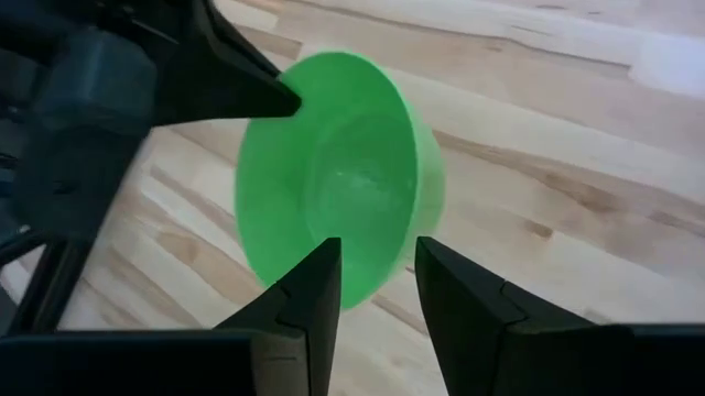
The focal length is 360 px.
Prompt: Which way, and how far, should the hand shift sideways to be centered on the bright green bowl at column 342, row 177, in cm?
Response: 1.6 centimeters to the left

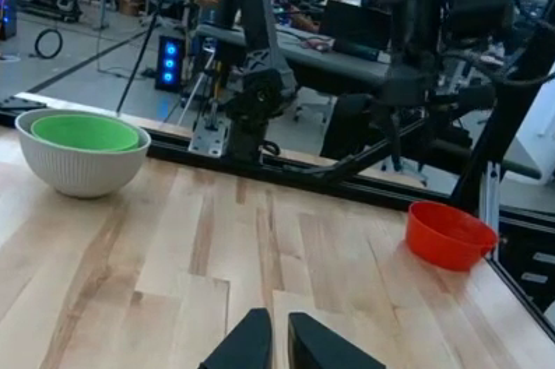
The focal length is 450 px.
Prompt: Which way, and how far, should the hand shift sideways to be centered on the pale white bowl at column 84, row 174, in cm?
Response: 17.7 centimeters to the left

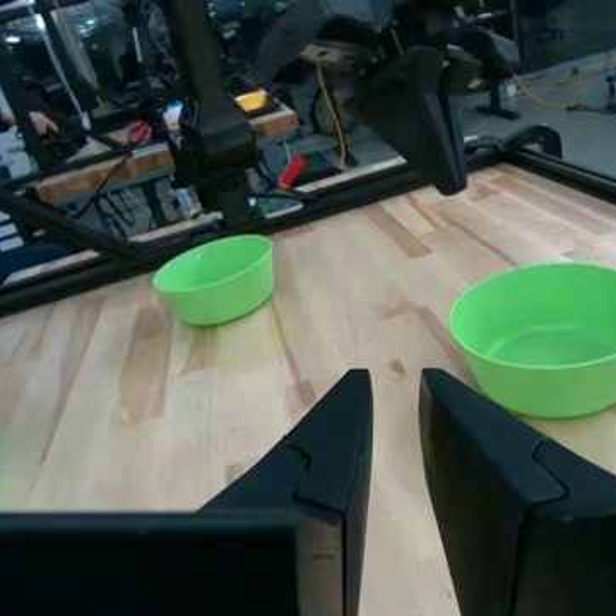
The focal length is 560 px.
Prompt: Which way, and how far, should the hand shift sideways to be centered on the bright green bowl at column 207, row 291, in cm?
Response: 13.9 centimeters to the left

